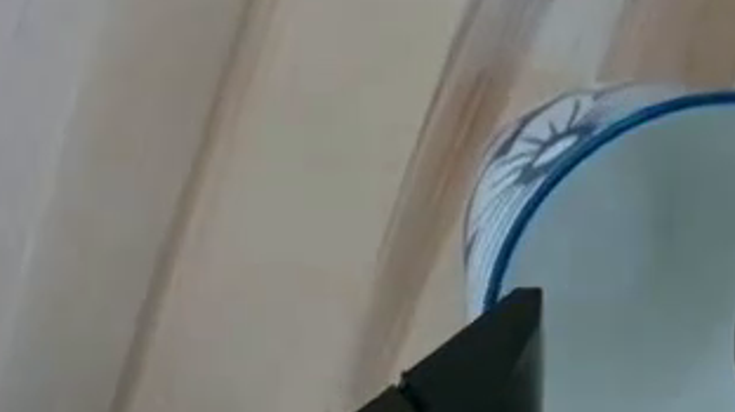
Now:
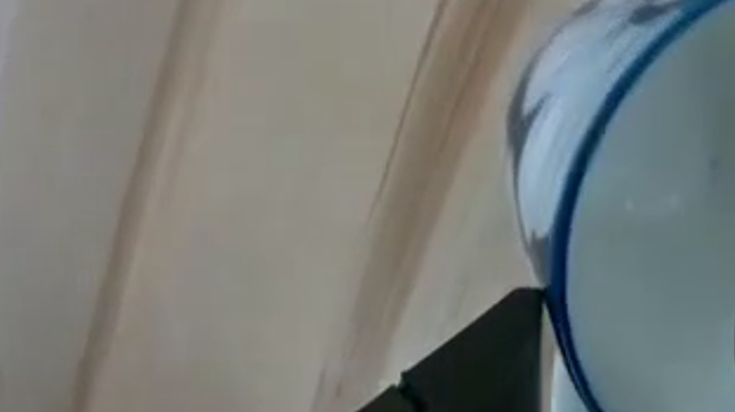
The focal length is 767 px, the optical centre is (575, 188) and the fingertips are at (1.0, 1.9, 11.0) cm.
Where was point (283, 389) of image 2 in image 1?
out of view
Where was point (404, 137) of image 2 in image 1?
[406, 193]
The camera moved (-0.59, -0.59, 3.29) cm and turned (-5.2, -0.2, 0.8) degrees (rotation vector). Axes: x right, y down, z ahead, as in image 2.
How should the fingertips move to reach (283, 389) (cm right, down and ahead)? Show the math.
Match in image 1: out of view, so can't triangulate
Estimated depth ≈ 20.8 cm
Right of the camera = (x - centre x) * depth / focal length = (283 - 575) * 20.8 / 767 = -7.9 cm
Down from the camera = (y - centre y) * depth / focal length = (389 - 188) * 20.8 / 767 = 5.5 cm
From the fingertips = (right, down, depth) - fingertips = (-7.9, 5.5, 20.8) - (1.0, 1.9, 11.0) = (-8.9, 3.6, 9.8) cm
Is that point where the fingertips would close? no
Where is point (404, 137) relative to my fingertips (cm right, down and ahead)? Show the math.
Match in image 1: (406, 193)
Lens distortion: small, but the point shifts too little to triangulate reliably
Estimated depth ≈ 20.2 cm
Right of the camera = (x - centre x) * depth / focal length = (404 - 575) * 20.2 / 767 = -4.5 cm
Down from the camera = (y - centre y) * depth / focal length = (137 - 188) * 20.2 / 767 = -1.3 cm
From the fingertips = (right, down, depth) - fingertips = (-4.5, -1.3, 20.2) - (1.0, 1.9, 11.0) = (-5.5, -3.2, 9.2) cm
Is that point where the fingertips would close? no
